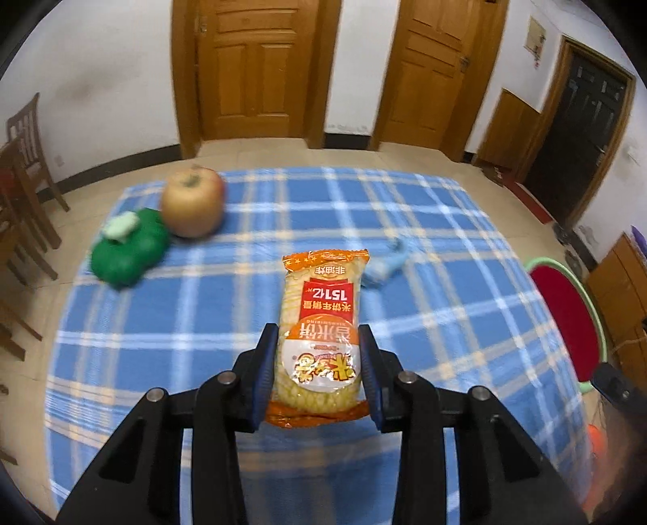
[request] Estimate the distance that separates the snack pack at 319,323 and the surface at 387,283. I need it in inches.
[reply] 4.7
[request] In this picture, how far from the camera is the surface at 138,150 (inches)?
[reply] 48.5
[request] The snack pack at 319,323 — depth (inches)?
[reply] 4.4
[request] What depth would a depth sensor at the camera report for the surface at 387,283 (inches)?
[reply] 8.5
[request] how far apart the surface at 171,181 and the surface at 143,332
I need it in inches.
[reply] 5.4
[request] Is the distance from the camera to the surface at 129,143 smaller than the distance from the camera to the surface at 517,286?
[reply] Nope.
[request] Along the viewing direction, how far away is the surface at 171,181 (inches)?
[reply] 7.5
